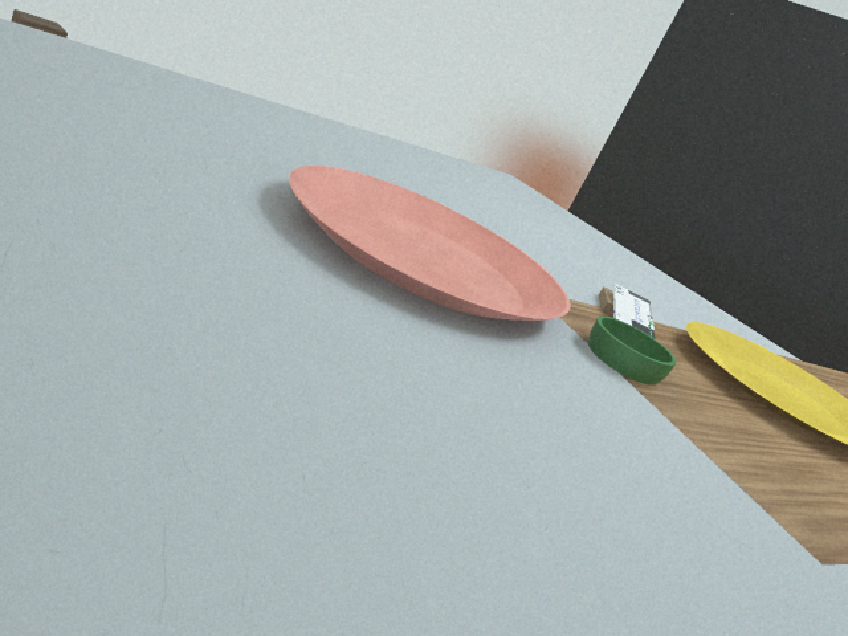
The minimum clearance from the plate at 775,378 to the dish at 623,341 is 9.2 cm.
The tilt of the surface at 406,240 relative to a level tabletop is 0°.
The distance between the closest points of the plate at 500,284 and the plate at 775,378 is 16.9 cm.
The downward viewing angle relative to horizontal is 21°.
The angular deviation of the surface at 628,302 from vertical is 81°.
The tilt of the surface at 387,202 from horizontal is 30°.
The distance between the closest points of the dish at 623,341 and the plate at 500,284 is 2.6 cm.
